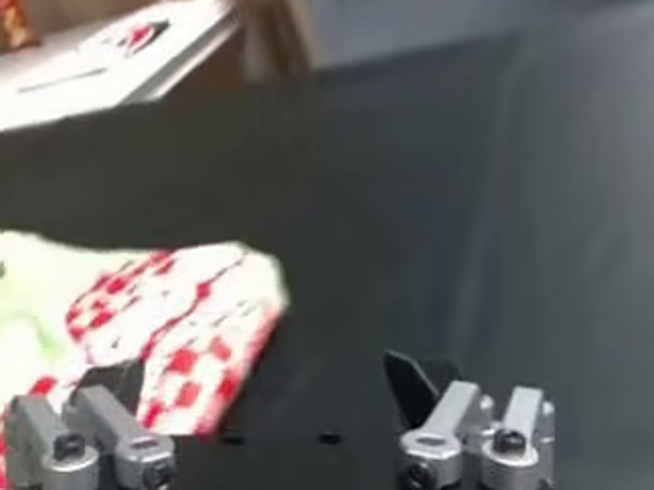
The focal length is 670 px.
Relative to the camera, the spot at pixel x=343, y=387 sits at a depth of 312 mm.
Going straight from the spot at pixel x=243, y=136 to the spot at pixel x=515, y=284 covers 331 mm.
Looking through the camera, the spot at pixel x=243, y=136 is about 602 mm away.
